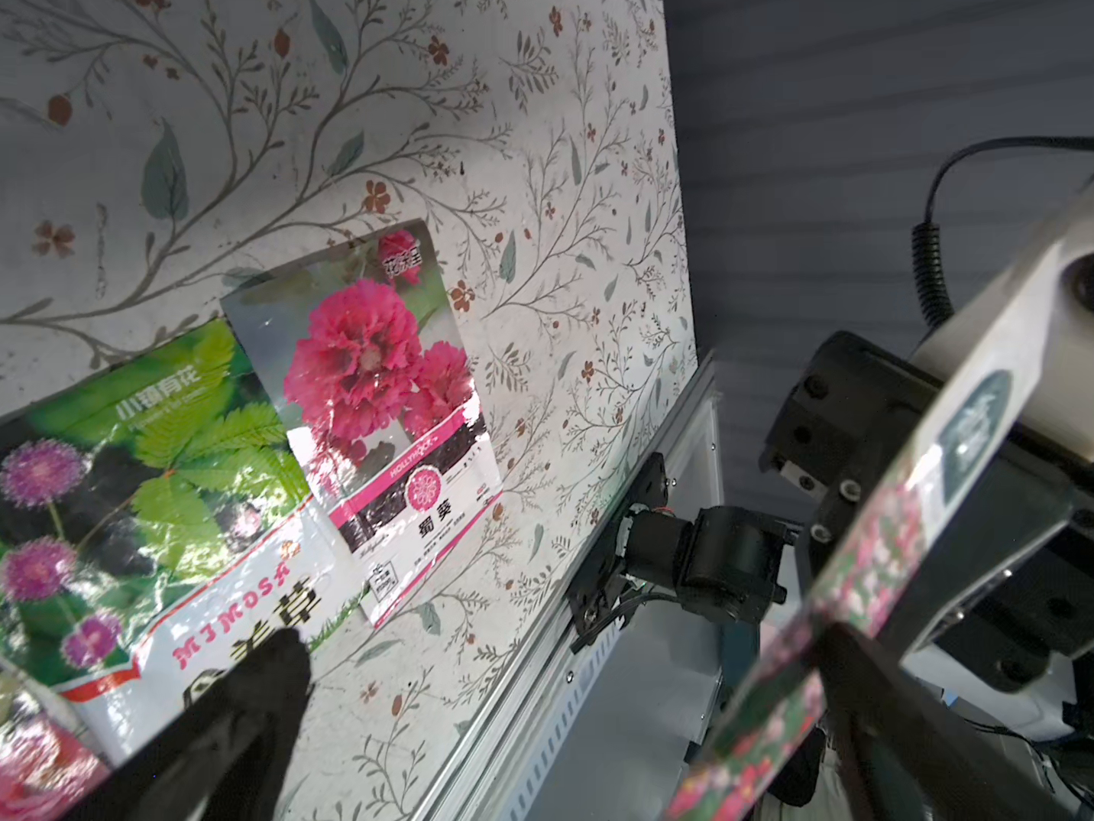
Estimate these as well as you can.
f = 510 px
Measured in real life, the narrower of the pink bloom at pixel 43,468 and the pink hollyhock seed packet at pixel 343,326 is the pink bloom.
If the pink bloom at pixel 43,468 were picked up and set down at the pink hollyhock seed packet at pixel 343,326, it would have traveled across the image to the right.
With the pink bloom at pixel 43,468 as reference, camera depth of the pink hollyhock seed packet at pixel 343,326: farther.
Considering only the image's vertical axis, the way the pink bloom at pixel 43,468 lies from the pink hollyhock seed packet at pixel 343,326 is down.
